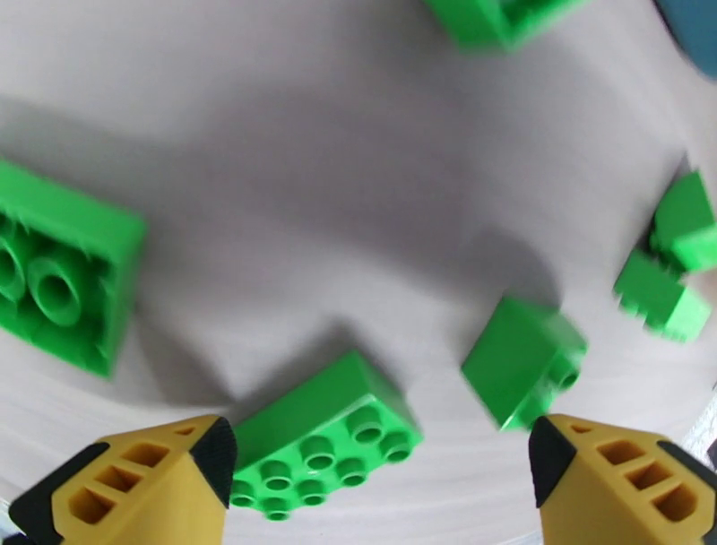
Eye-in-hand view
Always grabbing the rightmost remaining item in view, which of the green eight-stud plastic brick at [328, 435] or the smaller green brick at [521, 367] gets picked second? the green eight-stud plastic brick
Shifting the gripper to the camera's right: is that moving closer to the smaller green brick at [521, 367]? yes
